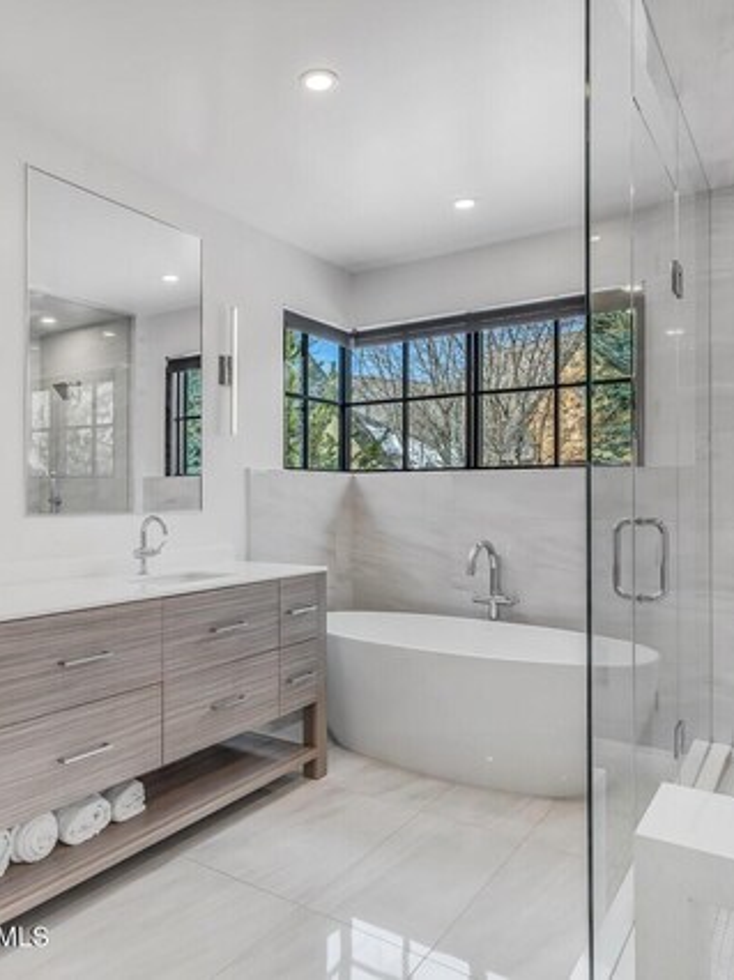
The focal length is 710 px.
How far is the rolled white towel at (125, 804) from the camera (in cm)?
226.0
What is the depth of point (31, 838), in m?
1.982
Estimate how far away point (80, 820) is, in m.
2.117
